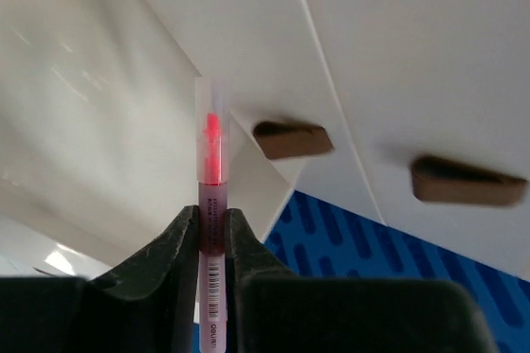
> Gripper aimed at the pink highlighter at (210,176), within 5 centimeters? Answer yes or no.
Yes
